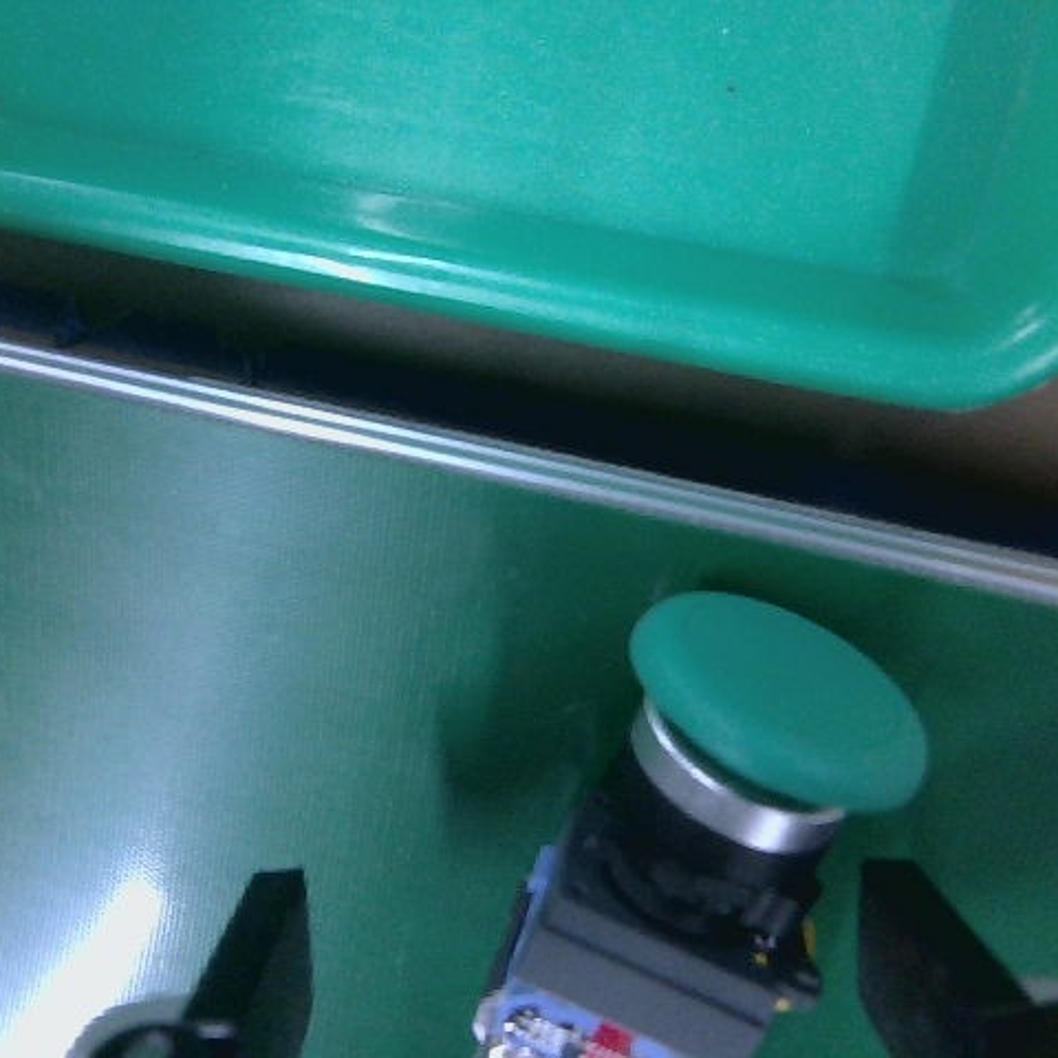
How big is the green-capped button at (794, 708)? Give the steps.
True size ≈ 4.1 cm
Edges: (635, 629), (923, 773)
Size in the image = √((923 - 635)² + (773 - 629)²) = 322 px
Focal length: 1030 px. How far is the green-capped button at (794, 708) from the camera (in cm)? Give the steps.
Depth = focal length × true size / size in the image = 1030 × 4.1 / 322 = 13.1 cm
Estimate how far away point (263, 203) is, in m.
0.197
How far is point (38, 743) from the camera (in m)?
0.178
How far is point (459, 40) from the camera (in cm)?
20.1
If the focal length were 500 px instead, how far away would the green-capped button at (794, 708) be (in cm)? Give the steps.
Depth = focal length × true size / size in the image = 500 × 4.1 / 322 = 6.4 cm
